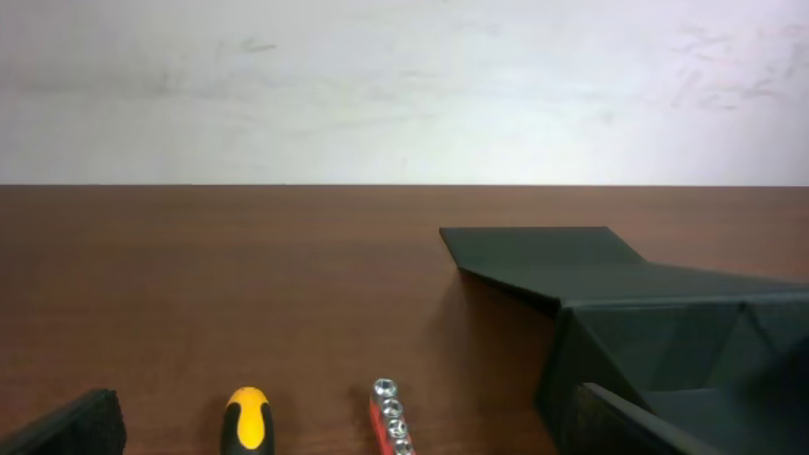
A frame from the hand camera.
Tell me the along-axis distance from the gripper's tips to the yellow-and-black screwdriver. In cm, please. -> 10.9 cm
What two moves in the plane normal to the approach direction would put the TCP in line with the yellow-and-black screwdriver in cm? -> left 5.4 cm, down 13.8 cm
